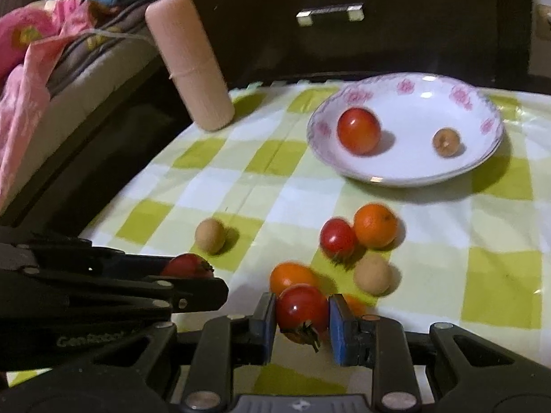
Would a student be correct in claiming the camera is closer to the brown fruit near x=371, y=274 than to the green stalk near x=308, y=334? no
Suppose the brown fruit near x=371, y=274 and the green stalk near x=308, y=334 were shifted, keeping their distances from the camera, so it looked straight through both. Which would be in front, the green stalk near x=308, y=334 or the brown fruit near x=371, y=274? the green stalk
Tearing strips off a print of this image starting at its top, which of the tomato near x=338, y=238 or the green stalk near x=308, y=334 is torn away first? the tomato
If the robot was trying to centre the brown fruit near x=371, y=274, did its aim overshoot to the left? yes
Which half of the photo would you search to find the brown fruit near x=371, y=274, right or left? right
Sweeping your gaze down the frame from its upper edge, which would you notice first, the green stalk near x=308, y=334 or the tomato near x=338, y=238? the tomato
